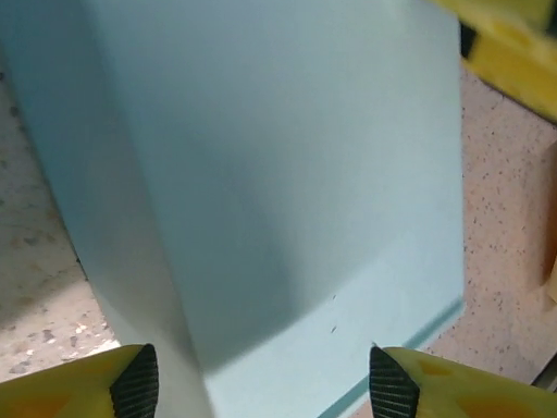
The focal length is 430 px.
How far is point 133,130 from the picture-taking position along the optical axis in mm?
70

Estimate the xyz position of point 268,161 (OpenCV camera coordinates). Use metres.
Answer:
(-0.002, -0.010, 0.088)

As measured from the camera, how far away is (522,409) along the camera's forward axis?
66mm

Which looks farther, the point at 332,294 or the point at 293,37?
the point at 332,294

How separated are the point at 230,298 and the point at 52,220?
0.166ft

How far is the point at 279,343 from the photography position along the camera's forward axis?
101mm

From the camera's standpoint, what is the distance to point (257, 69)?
3.27 inches

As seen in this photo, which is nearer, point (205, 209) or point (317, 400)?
point (205, 209)

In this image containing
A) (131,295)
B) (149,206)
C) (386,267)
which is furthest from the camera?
(386,267)

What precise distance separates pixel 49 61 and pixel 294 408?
0.320 feet

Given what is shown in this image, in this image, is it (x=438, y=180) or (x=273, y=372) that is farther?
(x=438, y=180)

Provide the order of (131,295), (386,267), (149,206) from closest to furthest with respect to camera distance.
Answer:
(149,206) < (131,295) < (386,267)

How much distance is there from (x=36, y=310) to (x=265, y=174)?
0.069 metres

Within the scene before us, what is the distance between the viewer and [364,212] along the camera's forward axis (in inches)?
4.37

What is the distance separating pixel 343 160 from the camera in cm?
10.3

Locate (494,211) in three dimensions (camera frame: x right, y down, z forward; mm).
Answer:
(125, 2, 251)

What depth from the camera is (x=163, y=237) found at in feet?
0.253

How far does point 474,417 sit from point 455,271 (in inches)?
3.44

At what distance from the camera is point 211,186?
8.1 cm

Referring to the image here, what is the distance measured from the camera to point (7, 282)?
0.098 metres

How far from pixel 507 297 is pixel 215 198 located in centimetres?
26.9

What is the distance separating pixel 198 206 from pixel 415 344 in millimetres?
96

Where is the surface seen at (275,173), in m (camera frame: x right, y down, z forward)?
(-0.001, -0.007, 0.090)
